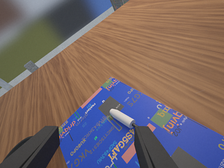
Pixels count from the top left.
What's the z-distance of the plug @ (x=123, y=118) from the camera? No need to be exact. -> ~0.14 meters
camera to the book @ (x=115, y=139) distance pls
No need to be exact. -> ~0.13 meters
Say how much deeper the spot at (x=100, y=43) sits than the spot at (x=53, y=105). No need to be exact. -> ~0.09 meters
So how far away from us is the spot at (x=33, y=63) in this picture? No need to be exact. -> ~2.28 meters
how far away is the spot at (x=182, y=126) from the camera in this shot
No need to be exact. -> ~0.11 meters
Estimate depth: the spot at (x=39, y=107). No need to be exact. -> ~0.27 meters
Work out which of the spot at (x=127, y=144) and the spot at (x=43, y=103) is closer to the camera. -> The spot at (x=127, y=144)
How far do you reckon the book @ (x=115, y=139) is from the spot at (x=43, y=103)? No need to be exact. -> ~0.21 meters
